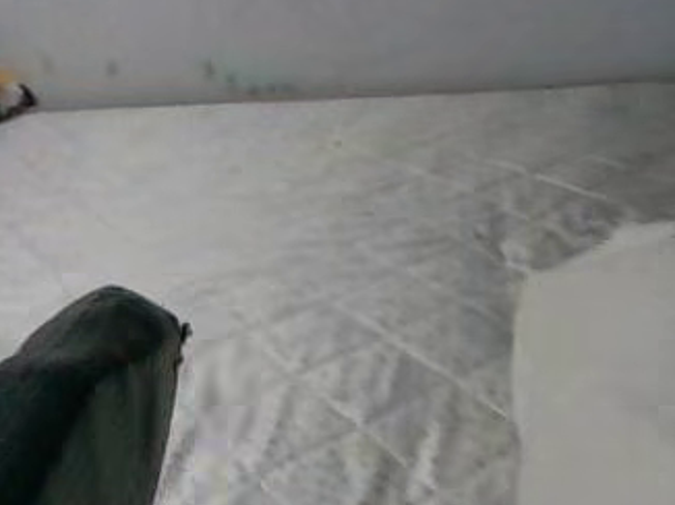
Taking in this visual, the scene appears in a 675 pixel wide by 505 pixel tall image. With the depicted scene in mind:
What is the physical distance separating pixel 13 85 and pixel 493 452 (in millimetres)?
1277

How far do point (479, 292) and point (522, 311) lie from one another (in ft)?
0.412

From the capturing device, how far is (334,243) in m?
0.982

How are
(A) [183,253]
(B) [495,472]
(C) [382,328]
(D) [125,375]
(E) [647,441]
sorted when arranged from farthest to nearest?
(A) [183,253]
(C) [382,328]
(B) [495,472]
(E) [647,441]
(D) [125,375]

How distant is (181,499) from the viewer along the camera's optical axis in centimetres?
63.3

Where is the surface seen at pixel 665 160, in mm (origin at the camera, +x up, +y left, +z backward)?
(119, -423, -1071)

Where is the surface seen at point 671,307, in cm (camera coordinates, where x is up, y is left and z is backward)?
(-3.5, -21.3, -52.3)

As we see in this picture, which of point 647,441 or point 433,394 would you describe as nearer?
point 647,441

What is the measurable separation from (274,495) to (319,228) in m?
0.454

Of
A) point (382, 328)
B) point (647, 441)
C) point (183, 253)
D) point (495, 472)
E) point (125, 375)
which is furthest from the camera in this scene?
point (183, 253)

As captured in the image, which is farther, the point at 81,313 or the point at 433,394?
the point at 433,394

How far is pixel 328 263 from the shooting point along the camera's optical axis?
3.087ft

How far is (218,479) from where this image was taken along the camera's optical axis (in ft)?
2.128

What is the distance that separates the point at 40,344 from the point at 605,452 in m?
0.412

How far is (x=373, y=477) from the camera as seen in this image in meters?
0.630

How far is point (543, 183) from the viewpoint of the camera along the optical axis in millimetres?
1064

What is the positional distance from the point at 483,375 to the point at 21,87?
3.967ft

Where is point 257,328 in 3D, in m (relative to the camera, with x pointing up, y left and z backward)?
(-0.075, 0.078, -0.838)

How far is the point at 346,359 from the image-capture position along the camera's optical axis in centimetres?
77.1

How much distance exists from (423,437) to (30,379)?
610mm

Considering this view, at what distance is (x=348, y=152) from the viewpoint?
124.4cm

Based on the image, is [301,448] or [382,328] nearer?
[301,448]

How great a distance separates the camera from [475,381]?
71.7 centimetres
